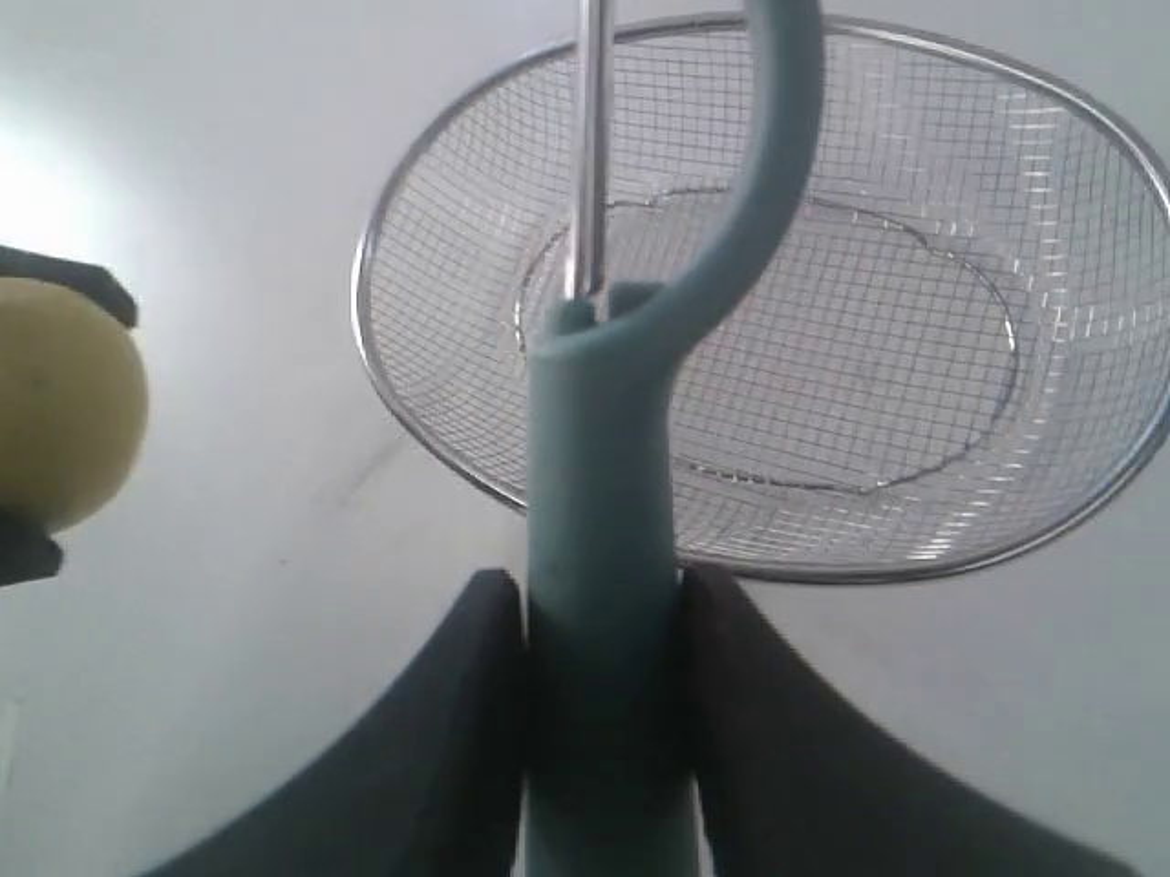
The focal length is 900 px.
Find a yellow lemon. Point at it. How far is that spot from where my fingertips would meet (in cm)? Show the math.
Where the fingertips would meet: at (578, 643), depth: about 12.0 cm
Yellow lemon: at (70, 364), depth: about 18.8 cm
Forward = object depth - fingertip depth = 18.8 - 12.0 = 6.8 cm
Right of the fingertips: about -10.5 cm
Down from the fingertips: about -4.0 cm
Straight-line distance = sqrt(forward^2 + right^2 + down^2) = sqrt(6.8^2 + (-10.5)^2 + (-4.0)^2) = 13.1 cm
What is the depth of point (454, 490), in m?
0.389
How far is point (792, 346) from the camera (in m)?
0.357
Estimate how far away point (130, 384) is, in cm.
20.0
